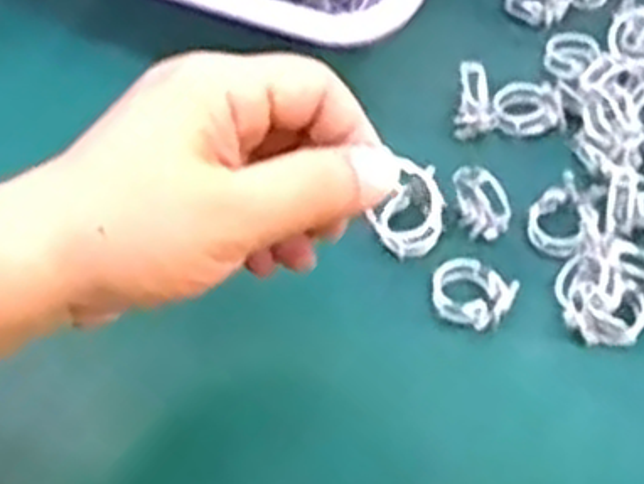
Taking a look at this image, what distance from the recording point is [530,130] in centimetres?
49.2

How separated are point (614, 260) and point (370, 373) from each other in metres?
0.102

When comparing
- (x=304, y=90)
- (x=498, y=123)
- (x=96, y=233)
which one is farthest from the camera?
(x=498, y=123)

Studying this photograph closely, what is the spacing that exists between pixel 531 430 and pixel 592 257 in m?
0.070

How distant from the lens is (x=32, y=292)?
1.029 ft

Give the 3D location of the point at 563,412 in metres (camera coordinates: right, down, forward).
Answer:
(0.087, 0.061, 0.417)

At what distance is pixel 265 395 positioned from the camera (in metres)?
0.432

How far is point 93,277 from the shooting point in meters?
0.316

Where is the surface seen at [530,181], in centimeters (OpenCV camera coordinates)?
(8.9, -2.6, 49.1)

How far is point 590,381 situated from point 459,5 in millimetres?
205

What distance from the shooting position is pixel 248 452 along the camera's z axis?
425 mm

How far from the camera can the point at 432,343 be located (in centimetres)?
43.6

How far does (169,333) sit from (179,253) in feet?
0.395

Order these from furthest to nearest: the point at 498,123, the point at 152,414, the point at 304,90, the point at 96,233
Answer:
1. the point at 498,123
2. the point at 152,414
3. the point at 304,90
4. the point at 96,233

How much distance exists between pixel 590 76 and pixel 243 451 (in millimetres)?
217

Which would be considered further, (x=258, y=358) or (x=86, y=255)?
(x=258, y=358)

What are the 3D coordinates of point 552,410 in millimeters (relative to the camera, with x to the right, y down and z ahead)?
(83, 61, 418)

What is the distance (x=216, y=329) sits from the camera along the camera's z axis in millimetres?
437

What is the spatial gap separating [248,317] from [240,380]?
0.078 feet

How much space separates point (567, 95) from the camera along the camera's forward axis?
0.493 meters

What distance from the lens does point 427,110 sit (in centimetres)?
50.4

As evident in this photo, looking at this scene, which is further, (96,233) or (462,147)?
(462,147)

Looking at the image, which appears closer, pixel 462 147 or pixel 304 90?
pixel 304 90
